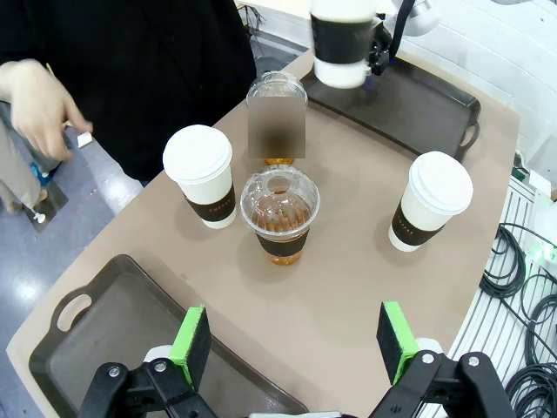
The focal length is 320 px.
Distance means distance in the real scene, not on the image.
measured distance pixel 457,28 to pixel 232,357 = 63.8 inches
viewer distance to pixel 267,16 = 76.3 inches
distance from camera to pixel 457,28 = 45.6 inches
